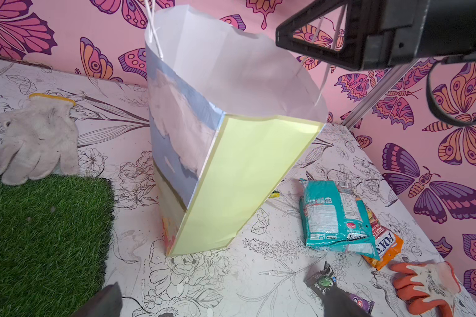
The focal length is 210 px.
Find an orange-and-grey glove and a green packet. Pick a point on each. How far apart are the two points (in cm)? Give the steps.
Orange-and-grey glove: pixel (430, 286), depth ~ 48.1 cm
Green packet: pixel (336, 223), depth ~ 44.0 cm
Offset across the image ~ 28.3 cm
Depth offset = 48.1 - 44.0 = 4.1 cm
Straight-line distance = sqrt(offset across the image**2 + depth offset**2) = sqrt(28.3**2 + 4.1**2) = 28.6 cm
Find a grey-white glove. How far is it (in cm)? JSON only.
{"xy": [42, 132], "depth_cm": 37.9}
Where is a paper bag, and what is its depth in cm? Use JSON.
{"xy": [237, 118], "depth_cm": 16.2}
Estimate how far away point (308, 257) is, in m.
0.435
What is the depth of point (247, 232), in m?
0.419
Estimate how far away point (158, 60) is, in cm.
16.6
